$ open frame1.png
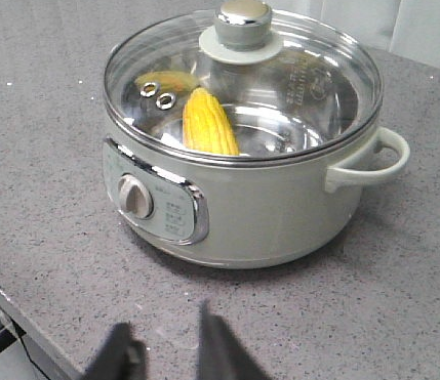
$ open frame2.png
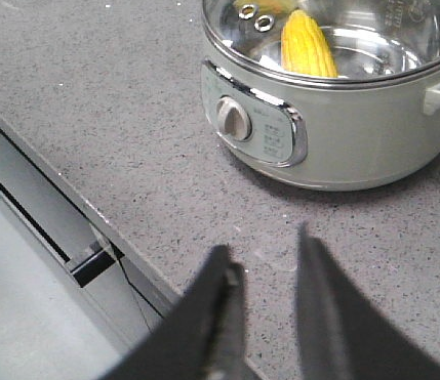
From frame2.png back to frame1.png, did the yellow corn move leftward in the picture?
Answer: yes
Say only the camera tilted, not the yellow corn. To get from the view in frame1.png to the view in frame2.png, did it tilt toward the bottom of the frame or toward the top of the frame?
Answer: toward the bottom of the frame
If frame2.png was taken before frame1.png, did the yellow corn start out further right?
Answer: yes
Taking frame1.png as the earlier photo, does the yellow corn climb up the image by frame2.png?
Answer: yes
